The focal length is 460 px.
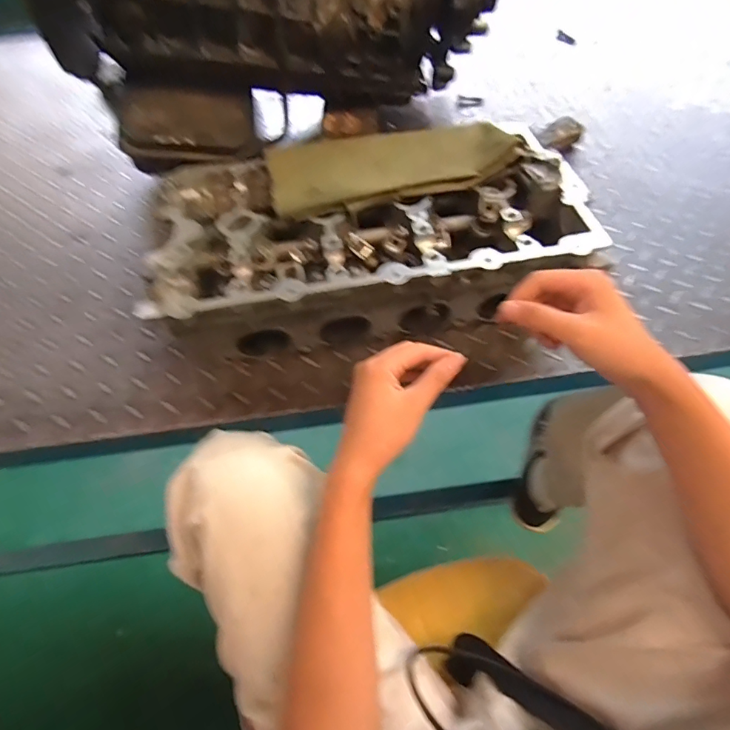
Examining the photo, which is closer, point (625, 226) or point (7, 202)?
point (625, 226)

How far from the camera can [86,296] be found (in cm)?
60.6

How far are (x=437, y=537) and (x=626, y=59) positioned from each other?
41.66 inches

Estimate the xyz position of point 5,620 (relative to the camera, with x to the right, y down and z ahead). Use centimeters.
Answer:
(-76.4, 54.4, 96.9)

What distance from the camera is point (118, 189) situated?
0.74 m

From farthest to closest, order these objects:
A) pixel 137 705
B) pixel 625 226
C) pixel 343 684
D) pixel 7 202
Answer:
pixel 137 705, pixel 7 202, pixel 625 226, pixel 343 684

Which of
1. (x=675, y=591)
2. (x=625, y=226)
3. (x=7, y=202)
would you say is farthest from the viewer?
(x=7, y=202)

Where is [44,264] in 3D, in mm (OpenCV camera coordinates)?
(-455, -142, 647)

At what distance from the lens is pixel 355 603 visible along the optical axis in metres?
0.34

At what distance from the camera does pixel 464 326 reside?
54.6cm

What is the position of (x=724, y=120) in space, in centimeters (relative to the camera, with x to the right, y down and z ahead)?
(61.3, -41.7, 77.7)

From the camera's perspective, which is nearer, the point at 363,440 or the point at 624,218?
the point at 363,440

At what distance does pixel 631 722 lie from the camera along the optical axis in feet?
1.25

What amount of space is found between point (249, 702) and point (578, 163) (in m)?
0.84

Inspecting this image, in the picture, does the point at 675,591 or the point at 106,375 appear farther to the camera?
the point at 106,375

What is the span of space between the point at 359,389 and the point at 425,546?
30.10 inches

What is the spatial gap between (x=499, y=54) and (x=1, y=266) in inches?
37.36

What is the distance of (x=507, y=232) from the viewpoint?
18.46 inches

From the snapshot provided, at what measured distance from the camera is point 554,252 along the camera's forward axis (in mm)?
432

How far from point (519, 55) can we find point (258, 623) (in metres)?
1.06

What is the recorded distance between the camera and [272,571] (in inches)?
14.34

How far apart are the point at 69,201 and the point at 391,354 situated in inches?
26.08

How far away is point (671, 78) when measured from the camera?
2.872 feet
